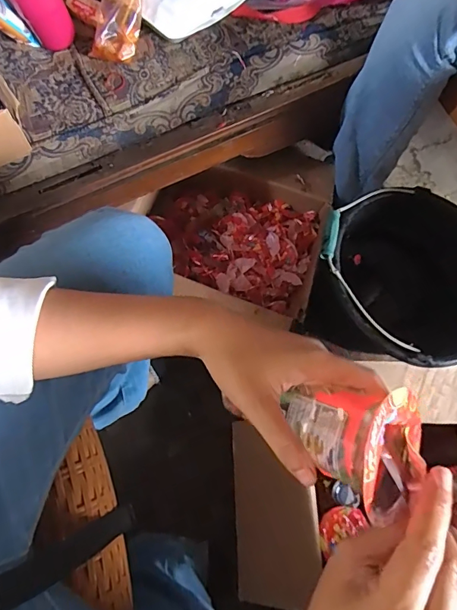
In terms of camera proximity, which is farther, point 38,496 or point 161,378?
point 161,378

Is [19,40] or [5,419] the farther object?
[19,40]

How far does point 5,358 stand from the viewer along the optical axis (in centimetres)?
30.9

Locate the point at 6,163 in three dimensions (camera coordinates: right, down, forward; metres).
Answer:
(-0.303, -0.191, 0.507)

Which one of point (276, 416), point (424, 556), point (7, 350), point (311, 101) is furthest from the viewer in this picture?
point (311, 101)

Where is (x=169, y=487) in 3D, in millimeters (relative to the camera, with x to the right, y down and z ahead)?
(-108, 297, 768)

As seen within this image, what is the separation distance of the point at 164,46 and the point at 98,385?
51.5 centimetres

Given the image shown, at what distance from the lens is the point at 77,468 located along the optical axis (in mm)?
463

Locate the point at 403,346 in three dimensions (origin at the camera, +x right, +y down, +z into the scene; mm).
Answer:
(236, 49, 630)

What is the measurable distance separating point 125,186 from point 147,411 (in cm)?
40.3

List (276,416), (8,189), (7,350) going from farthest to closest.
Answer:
(8,189)
(7,350)
(276,416)

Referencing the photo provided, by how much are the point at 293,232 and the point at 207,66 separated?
0.356m

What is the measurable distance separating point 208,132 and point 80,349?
17.06 inches

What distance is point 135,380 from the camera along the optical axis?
638 millimetres

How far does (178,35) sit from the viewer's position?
0.563 m

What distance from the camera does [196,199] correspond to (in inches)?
33.03

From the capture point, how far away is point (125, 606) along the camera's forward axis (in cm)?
46.9

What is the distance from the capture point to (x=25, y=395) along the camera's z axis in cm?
33.3

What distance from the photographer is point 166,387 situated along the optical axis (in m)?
0.782

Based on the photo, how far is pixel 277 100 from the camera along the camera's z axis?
2.076 ft

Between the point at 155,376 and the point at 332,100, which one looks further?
the point at 155,376

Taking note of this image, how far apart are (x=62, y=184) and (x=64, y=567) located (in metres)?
0.438

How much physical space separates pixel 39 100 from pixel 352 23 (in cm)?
51.4
